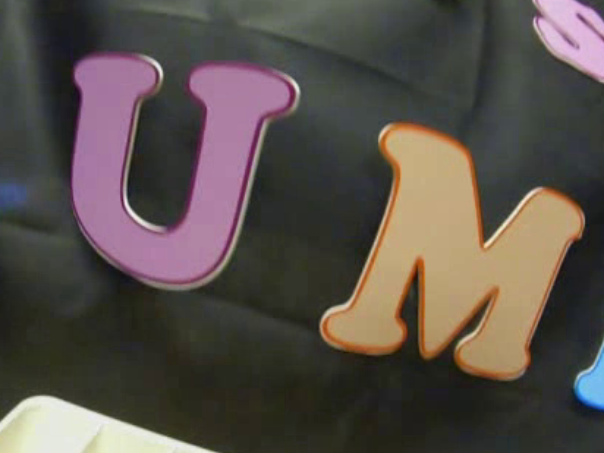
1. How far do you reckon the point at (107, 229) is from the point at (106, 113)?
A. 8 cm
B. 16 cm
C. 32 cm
B
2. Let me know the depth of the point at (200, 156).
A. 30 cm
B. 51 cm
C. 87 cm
B
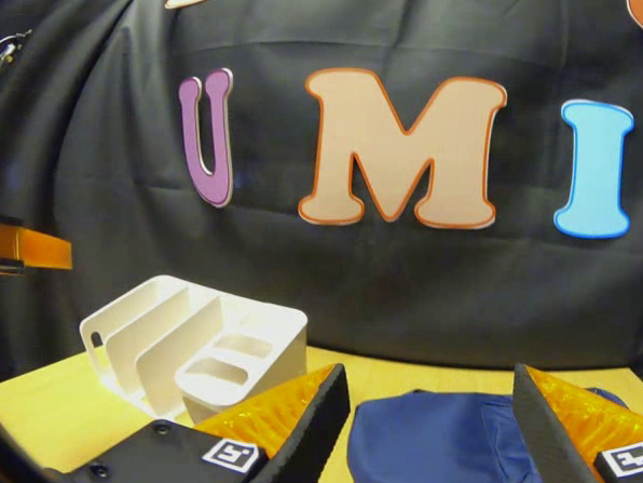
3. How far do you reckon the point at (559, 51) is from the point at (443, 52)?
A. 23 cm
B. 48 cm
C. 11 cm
A
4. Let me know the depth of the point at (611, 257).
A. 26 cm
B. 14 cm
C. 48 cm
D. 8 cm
C
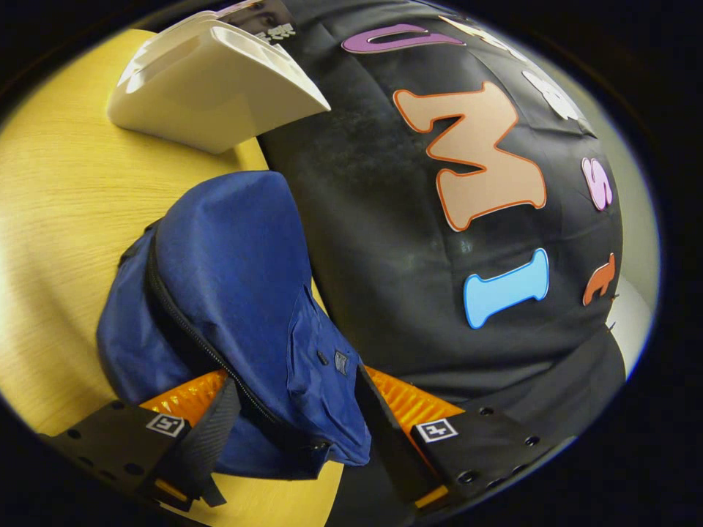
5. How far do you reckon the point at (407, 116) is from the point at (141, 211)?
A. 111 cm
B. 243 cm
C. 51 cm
C
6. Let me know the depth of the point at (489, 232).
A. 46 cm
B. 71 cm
A
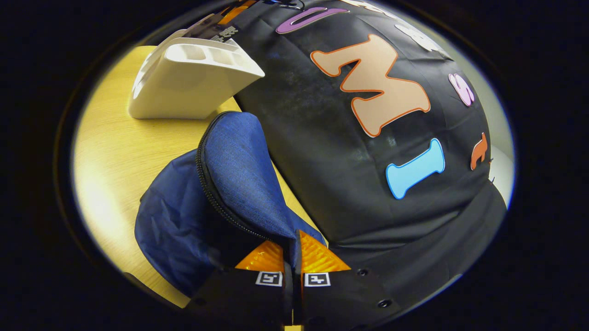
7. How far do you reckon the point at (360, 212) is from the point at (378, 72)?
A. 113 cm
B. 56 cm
B
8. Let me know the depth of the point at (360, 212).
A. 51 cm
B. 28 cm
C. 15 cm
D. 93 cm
A
